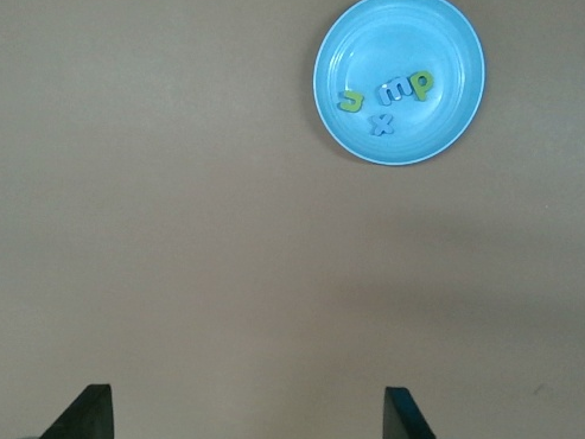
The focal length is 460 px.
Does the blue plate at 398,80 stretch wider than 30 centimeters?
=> no
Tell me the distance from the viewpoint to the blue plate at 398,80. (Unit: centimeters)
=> around 55.5 centimeters
